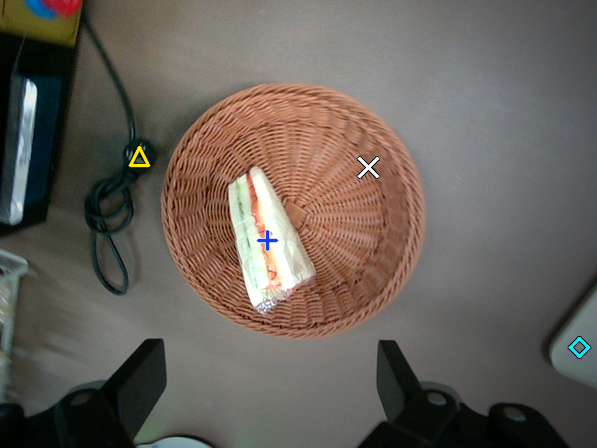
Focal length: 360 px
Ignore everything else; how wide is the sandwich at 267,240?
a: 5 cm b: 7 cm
b
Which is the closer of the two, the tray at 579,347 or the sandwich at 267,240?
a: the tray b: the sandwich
b
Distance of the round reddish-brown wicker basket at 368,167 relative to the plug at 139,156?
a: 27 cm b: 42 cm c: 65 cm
a
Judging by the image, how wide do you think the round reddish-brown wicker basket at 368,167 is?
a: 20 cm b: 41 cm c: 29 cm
c
